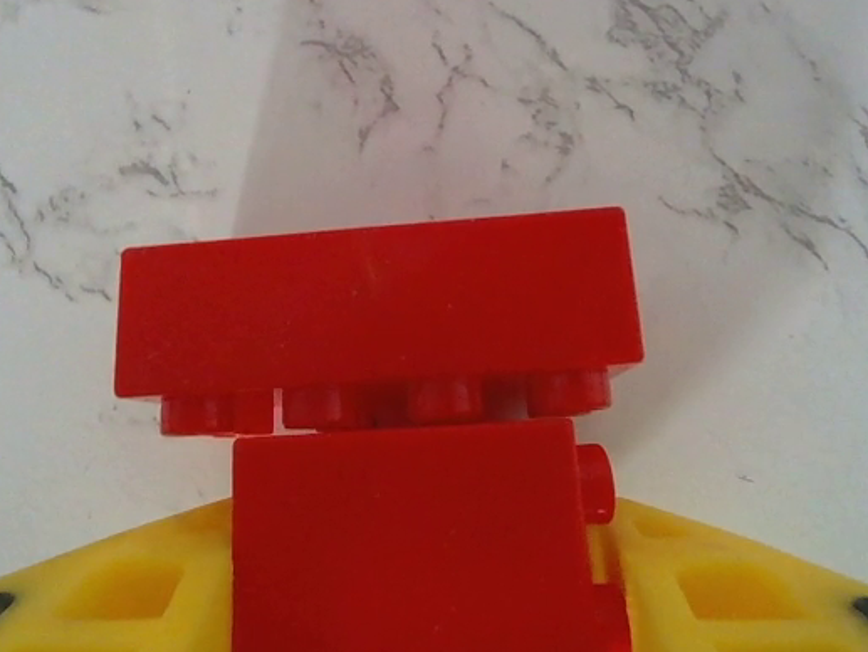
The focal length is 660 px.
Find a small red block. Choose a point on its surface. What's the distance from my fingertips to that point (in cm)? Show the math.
Where the fingertips would meet: at (435, 531), depth: about 9.3 cm
Small red block: at (415, 557), depth: about 7.1 cm
Ahead = object depth - fingertip depth = 7.1 - 9.3 = -2.2 cm
Right of the fingertips: about -0.2 cm
Down from the fingertips: about -0.6 cm
Total distance = sqrt(ahead^2 + right^2 + down^2) = sqrt((-2.2)^2 + (-0.2)^2 + (-0.6)^2) = 2.3 cm
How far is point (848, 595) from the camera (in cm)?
6.4
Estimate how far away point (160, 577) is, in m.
0.071
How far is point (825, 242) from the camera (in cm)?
10.8
